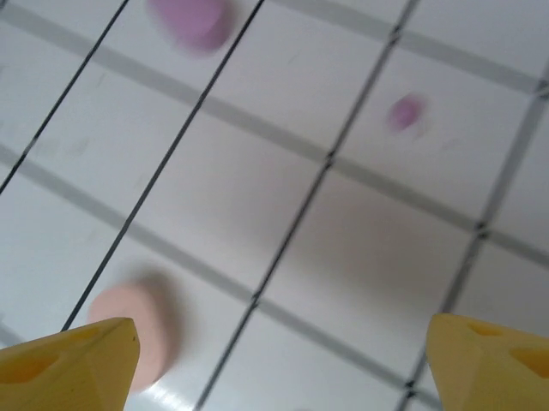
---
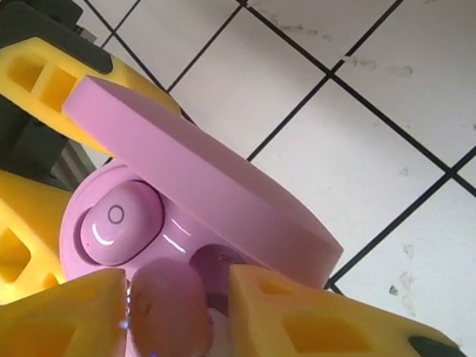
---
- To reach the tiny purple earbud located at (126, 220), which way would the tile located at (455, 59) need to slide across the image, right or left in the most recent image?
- left
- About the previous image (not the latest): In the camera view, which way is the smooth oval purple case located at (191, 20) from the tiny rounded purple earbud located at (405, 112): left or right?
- left
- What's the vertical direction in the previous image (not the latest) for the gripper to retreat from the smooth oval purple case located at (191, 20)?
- down
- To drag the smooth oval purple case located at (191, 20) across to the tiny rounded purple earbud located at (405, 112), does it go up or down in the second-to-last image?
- down
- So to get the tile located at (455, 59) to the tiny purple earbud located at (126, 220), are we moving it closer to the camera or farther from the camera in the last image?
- closer
